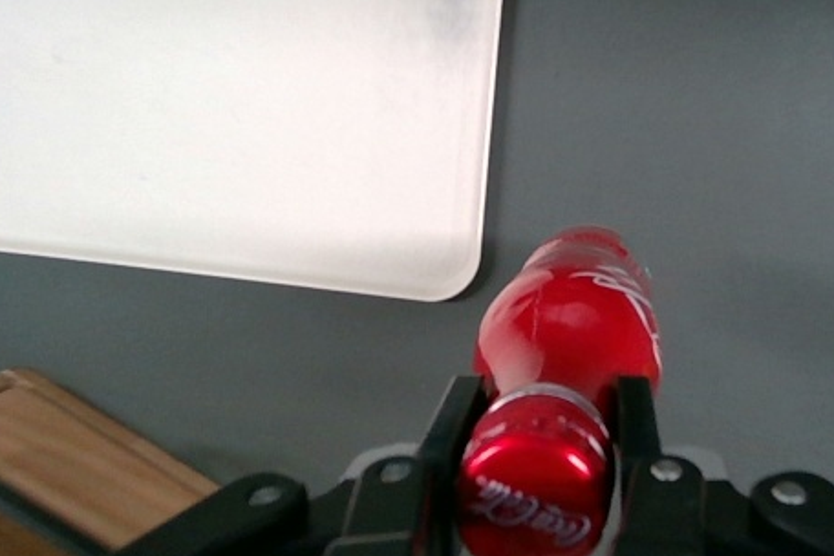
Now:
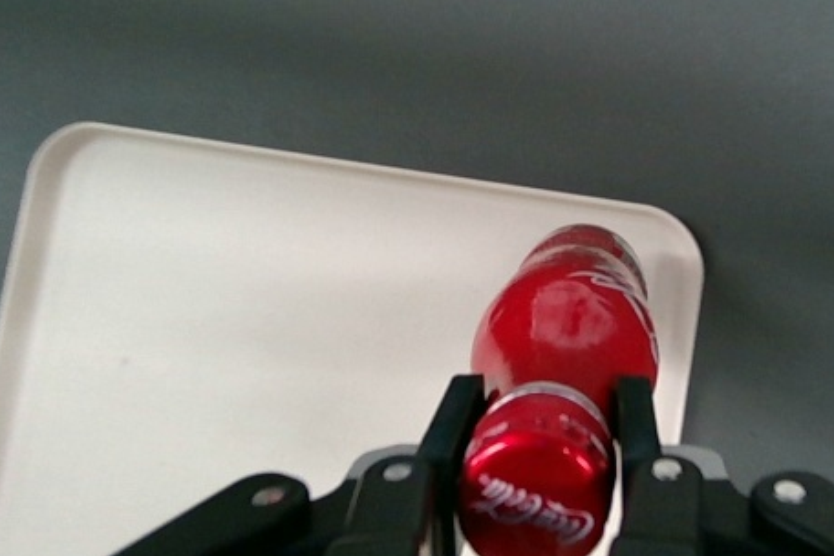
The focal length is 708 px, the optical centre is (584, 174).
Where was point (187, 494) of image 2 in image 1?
[119, 158]
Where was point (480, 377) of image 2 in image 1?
on the gripper
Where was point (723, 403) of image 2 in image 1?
[533, 52]
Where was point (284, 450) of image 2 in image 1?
[192, 117]
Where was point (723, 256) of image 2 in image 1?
out of view
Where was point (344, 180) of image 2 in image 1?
out of view
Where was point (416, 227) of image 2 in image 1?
out of view
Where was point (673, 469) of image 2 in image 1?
on the gripper
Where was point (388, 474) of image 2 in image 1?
on the gripper
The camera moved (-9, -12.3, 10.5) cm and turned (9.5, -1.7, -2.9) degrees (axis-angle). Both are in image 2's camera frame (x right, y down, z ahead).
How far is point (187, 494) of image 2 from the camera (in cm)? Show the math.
Match in image 1: (119, 158)
Lens distortion: small
Corrected for the turn = (119, 158) rotated by (-9.5, 1.7, 2.9) degrees = (144, 252)
Shift in y = 252 - 494 = -242 px
Pixels from centre = 252 - 174 = 78 px
Depth = (focal length · move down - pixels from centre · move ahead) / shift = (708 · (-12.3) - 78 · 10.5) / (-242) = (-8708.4 - 819) / (-242) = -9527.4 / (-242) = 39.4 cm
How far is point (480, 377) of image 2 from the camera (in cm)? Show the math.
Match in image 1: it moves with the camera, so can't triangulate
Depth ≈ 15.2 cm
